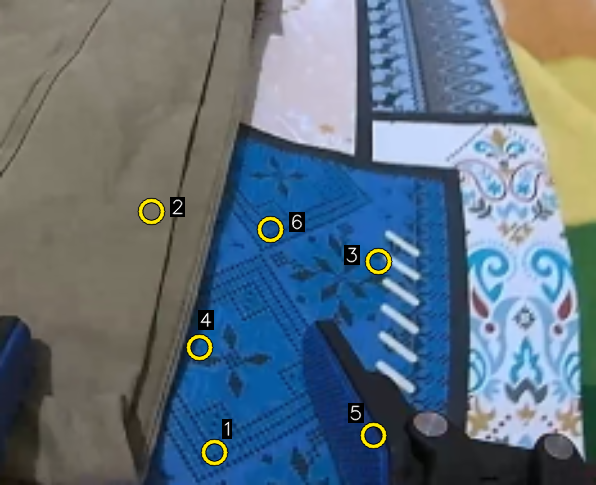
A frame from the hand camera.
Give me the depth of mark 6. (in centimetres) 16.3
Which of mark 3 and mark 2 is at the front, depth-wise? mark 2
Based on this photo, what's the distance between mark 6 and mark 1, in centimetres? 7.8
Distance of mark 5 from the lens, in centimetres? 8.1
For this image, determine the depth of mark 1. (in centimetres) 11.2
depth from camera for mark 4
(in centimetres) 13.1
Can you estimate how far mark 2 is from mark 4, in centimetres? 4.4
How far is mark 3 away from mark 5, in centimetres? 8.8
